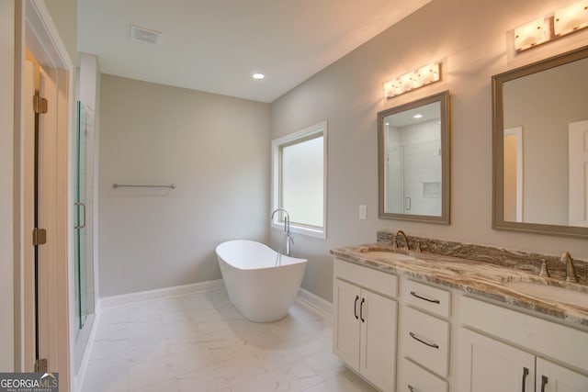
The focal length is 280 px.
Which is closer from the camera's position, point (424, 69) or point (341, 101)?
point (424, 69)

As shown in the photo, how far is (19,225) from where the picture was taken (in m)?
0.98

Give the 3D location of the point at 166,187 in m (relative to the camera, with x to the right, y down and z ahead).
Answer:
(-1.64, -0.11, 3.62)

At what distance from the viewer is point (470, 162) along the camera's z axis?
1.84 meters

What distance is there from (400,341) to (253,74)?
3.04 m

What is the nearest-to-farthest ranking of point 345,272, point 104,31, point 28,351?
point 28,351 < point 345,272 < point 104,31

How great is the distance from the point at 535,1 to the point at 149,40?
288 cm

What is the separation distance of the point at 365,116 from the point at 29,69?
2.40 metres

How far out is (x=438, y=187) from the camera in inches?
79.8

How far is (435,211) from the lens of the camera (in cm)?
204

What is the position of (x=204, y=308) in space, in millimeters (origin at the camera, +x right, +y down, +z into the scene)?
(-1045, 1318, 3277)

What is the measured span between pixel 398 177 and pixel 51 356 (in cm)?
260

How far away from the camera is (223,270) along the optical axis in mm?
3236

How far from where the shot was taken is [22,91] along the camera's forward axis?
0.99 metres

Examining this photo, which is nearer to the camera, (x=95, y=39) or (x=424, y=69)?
(x=424, y=69)

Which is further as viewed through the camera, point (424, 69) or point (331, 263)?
point (331, 263)

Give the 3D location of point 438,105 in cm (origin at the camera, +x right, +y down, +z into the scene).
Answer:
(104, -65, 202)

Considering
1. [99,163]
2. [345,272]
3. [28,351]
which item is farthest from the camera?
[99,163]

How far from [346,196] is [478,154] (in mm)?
1271

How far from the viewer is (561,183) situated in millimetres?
1466

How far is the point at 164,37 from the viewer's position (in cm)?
254

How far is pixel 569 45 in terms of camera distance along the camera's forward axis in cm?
143

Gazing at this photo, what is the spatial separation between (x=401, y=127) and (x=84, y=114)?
284cm
